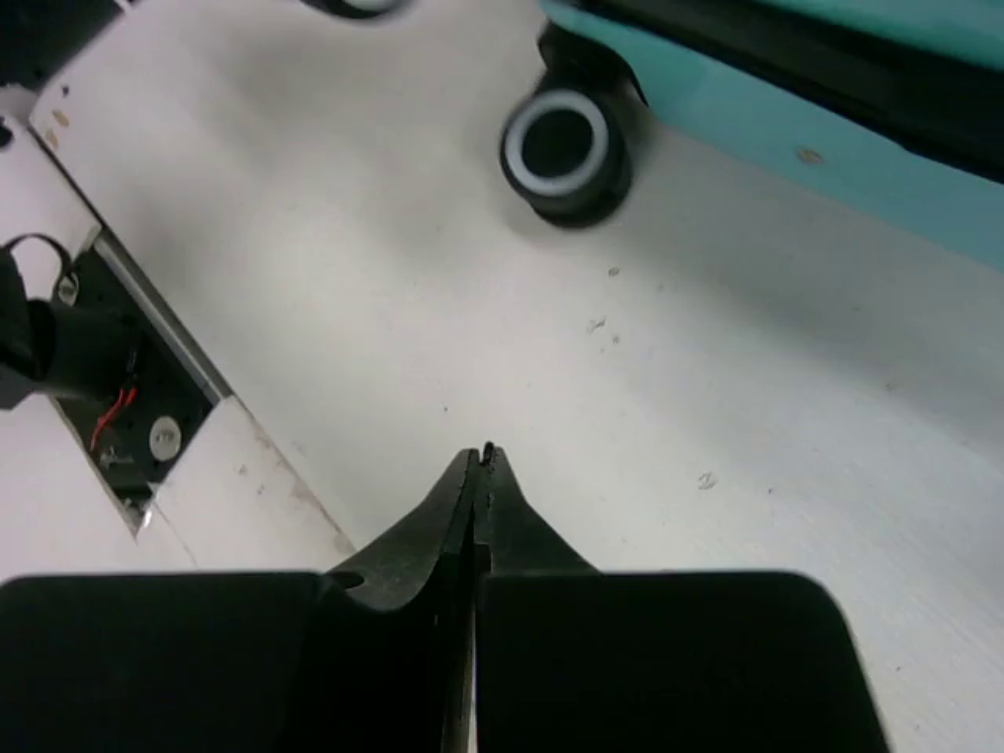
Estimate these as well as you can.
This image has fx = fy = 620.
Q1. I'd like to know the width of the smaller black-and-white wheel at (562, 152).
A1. Width-wise, the smaller black-and-white wheel at (562, 152) comes in at 6.9 centimetres.

